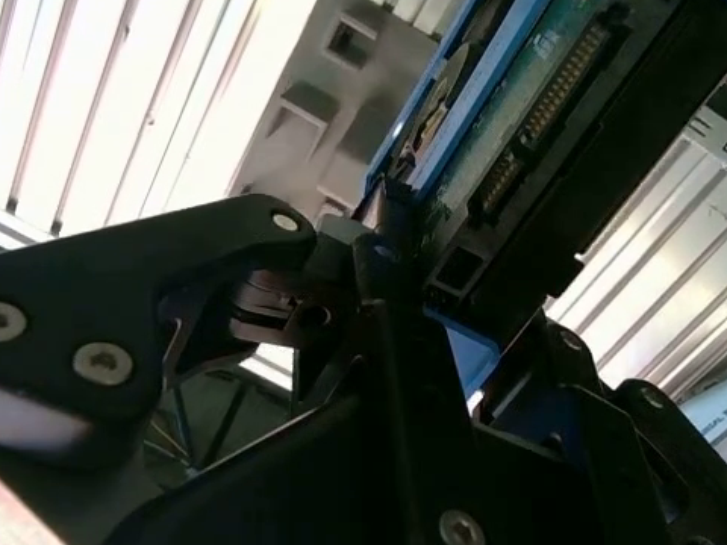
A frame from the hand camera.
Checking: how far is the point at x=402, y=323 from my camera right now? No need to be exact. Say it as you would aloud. Ninety-seven millimetres.
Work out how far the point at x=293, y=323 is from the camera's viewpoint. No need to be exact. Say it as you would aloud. One hundred sixteen millimetres.
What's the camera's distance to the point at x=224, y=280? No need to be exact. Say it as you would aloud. One hundred one millimetres.
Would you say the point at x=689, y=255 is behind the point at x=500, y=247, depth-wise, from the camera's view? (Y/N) Y.
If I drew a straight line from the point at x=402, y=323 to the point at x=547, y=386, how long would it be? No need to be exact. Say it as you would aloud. Thirty-six millimetres.
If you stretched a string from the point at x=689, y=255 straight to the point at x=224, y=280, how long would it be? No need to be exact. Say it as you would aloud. Four hundred seventy-four millimetres.
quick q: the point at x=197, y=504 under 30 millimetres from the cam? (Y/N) N.
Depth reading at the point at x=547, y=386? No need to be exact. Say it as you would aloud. One hundred thirteen millimetres.
